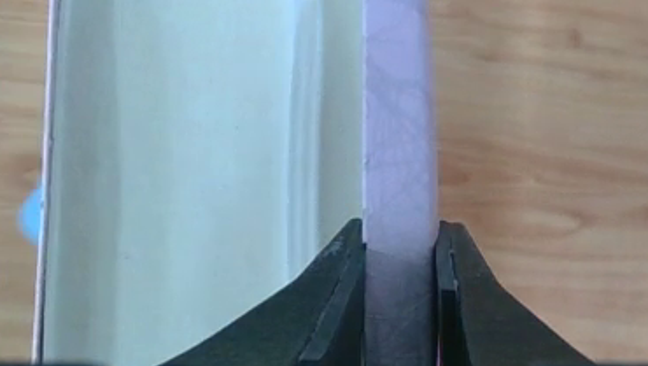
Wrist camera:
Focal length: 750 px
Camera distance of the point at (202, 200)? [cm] 19.7 centimetres
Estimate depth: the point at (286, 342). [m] 0.088 metres
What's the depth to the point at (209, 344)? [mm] 91 millimetres
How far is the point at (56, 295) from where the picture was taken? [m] 0.191 metres
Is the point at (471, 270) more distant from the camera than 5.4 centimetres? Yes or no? yes
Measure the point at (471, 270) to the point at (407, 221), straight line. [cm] 1.3 centimetres
